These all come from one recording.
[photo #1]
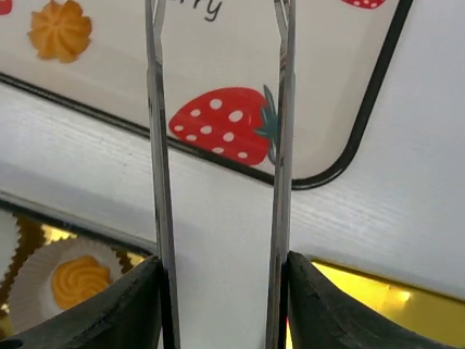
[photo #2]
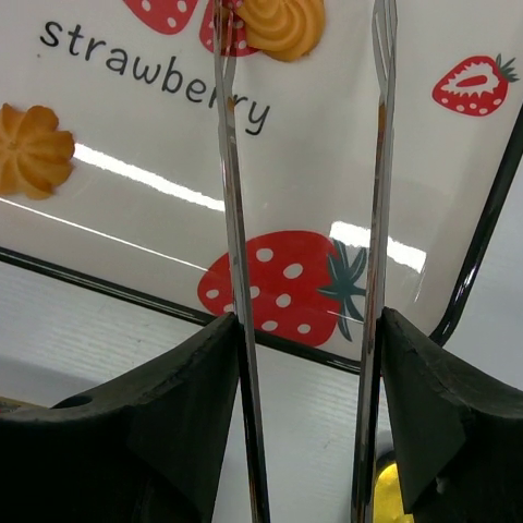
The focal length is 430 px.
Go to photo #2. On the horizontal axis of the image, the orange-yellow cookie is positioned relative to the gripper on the left.
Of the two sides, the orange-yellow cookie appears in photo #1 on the left.
